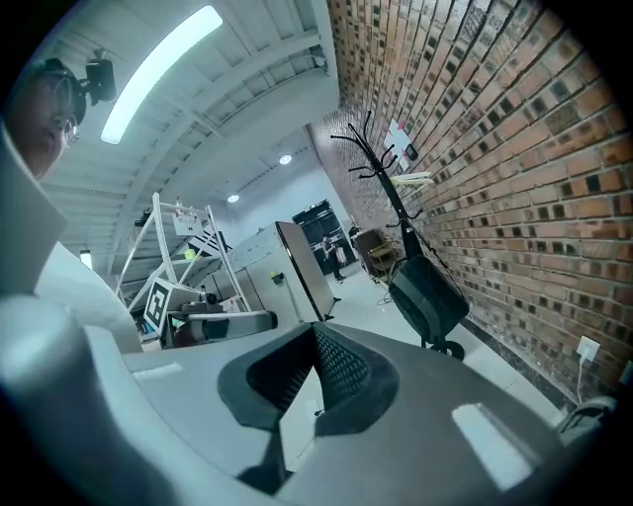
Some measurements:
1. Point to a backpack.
(428, 297)
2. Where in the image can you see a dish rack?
I don't see any dish rack in this image.
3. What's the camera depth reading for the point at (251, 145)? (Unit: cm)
From where the picture was taken, the point at (251, 145) is about 138.2 cm away.
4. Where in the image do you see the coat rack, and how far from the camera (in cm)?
(380, 168), 74.2 cm
